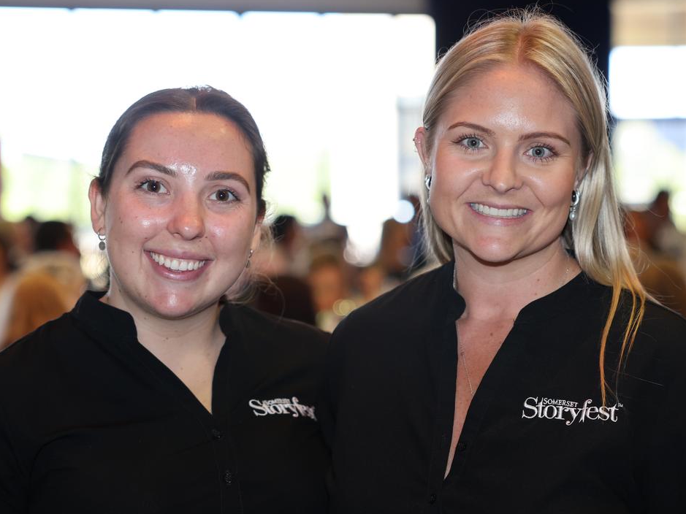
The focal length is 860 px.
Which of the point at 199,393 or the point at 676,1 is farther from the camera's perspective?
the point at 676,1

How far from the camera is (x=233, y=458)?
1878 millimetres

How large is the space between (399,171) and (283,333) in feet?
28.9

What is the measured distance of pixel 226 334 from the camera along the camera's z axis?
7.04ft

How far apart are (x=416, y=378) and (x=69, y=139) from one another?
9031mm

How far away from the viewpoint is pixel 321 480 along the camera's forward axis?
200 cm

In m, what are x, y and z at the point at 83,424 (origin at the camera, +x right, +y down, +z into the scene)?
(-0.54, 0.35, 1.80)

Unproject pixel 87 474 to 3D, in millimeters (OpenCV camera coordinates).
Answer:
(-518, 440, 1748)

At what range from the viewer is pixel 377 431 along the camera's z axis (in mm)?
1912

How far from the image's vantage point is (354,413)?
78.0 inches

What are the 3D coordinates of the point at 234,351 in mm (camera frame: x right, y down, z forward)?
(-263, 230, 2104)

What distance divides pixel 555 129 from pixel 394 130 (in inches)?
366

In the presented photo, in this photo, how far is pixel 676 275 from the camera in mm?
3973

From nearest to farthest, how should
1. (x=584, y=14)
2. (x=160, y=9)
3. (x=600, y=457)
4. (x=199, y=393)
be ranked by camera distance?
(x=600, y=457), (x=199, y=393), (x=584, y=14), (x=160, y=9)

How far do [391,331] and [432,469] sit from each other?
41 centimetres

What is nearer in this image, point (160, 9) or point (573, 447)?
point (573, 447)

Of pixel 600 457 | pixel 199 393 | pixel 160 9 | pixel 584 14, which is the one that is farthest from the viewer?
pixel 160 9

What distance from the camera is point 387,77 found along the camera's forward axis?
34.1 ft

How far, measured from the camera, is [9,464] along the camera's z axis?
1739 mm

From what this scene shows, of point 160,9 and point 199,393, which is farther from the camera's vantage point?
point 160,9

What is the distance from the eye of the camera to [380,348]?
205 cm

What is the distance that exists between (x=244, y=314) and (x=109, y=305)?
0.40 metres

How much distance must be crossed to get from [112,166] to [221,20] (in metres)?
6.87
